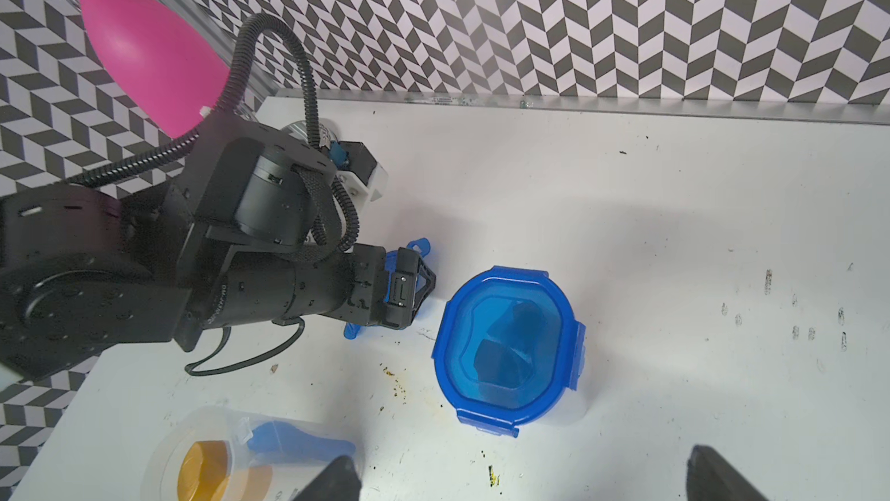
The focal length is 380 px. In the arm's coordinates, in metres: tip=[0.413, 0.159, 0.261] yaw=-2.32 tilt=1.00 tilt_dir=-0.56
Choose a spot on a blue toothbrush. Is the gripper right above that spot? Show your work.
Blue toothbrush: at (300, 439)
Going straight down, the gripper lands at: (589, 484)
Gap right in the image ≈ -0.223 m
Gap up in the image ≈ 0.027 m
Image right, in the arm's axes = (cos(yaw), sin(yaw)) = (cos(-2.32), sin(-2.32)) = (-0.681, -0.732)
Image up, in the arm's axes = (-sin(yaw), cos(yaw)) = (0.732, -0.681)
Move = gap right × image right + gap up × image up = -0.223 × (-0.681, -0.732) + 0.027 × (0.732, -0.681) = (0.172, 0.145) m
New position = tip + move = (0.413, 0.159) + (0.172, 0.145) = (0.585, 0.304) m
Length of the move = √(0.172² + 0.145²) = 0.225 m
Lined up (within 0.02 m)? 0.225 ≥ 0.02, so no
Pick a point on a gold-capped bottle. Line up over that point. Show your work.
Gold-capped bottle: at (201, 475)
Going straight down, the gripper lands at: (589, 484)
Gap right in the image ≈ -0.268 m
Gap up in the image ≈ 0.002 m
Image right, in the arm's axes = (cos(yaw), sin(yaw)) = (cos(-2.32), sin(-2.32)) = (-0.681, -0.732)
Image up, in the arm's axes = (-sin(yaw), cos(yaw)) = (0.732, -0.681)
Move = gap right × image right + gap up × image up = -0.268 × (-0.681, -0.732) + 0.002 × (0.732, -0.681) = (0.184, 0.195) m
New position = tip + move = (0.413, 0.159) + (0.184, 0.195) = (0.597, 0.354) m
Length of the move = √(0.184² + 0.195²) = 0.268 m
Already lined up (within 0.02 m)? 0.268 ≥ 0.02, so no
